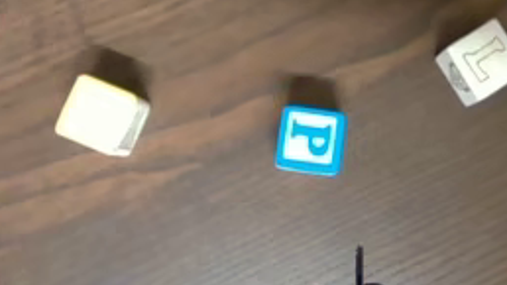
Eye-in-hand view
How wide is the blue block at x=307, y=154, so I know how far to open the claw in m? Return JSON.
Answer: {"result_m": 0.031}
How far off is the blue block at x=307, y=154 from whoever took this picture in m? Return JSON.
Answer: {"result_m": 0.304}
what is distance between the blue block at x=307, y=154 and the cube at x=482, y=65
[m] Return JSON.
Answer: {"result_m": 0.096}
